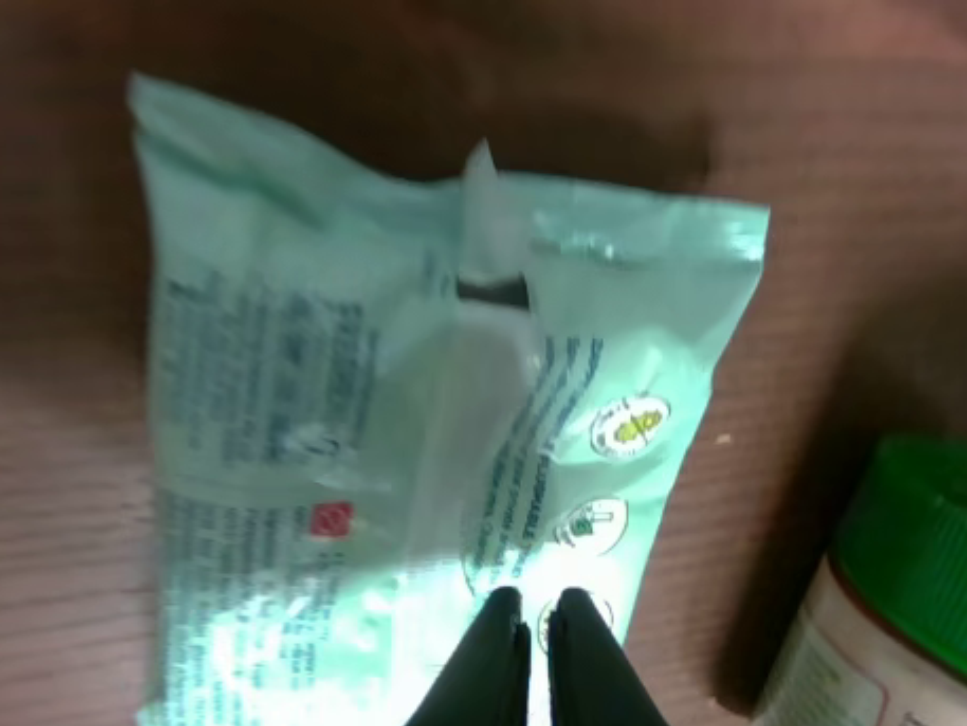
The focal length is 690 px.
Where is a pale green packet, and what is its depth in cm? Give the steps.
Pixel: (422, 443)
Opposite edges: (153, 420), (699, 420)
Apparent span = 699 − 153 = 546 px
Actual span ≈ 7.4 cm
Depth = focal length × actual span ÷ apparent span = 690 × 7.4 ÷ 546 = 9.4 cm
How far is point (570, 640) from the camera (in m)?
0.076
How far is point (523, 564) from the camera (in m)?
0.104
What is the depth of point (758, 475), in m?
0.138
